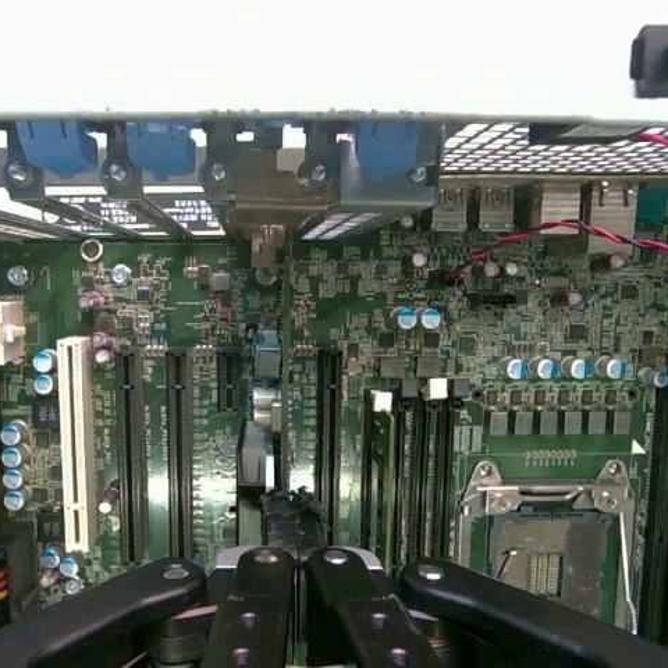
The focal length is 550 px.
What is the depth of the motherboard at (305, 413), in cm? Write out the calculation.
Physical size ≈ 27.4 cm
Edges: (2, 401), (653, 428)
Apparent size = √((653 − 2)² + (428 − 401)²) = 652 px
Depth = focal length × physical size / apparent size = 550 × 27.4 / 652 = 23.1 cm
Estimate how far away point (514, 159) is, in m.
0.164
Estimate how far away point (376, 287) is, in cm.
22.3
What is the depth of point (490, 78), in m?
0.071
